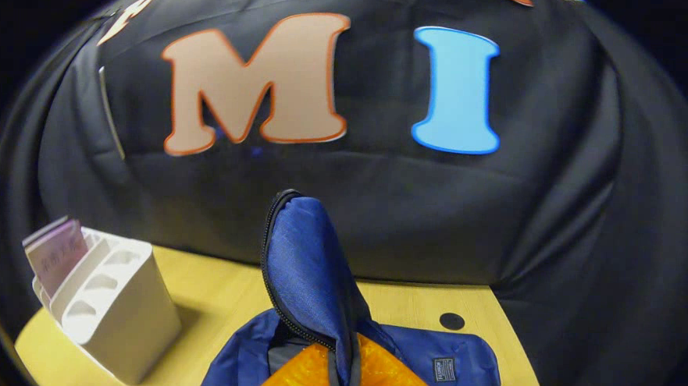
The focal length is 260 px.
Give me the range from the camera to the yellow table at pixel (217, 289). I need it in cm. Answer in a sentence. In camera coordinates, the yellow table at pixel (217, 289) has a depth of 46.3 cm.
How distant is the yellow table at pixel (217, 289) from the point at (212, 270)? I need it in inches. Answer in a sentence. A string stretched from the point at (212, 270) to the yellow table at pixel (217, 289) would measure 3.7 in.
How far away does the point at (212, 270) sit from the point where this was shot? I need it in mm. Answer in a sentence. The camera sees the point at (212, 270) at a depth of 537 mm.
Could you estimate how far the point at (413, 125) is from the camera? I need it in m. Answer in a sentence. The point at (413, 125) sits 0.427 m from the camera.
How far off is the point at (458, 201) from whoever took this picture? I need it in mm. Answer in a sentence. The distance from the camera to the point at (458, 201) is 455 mm.
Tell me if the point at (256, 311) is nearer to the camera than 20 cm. No.
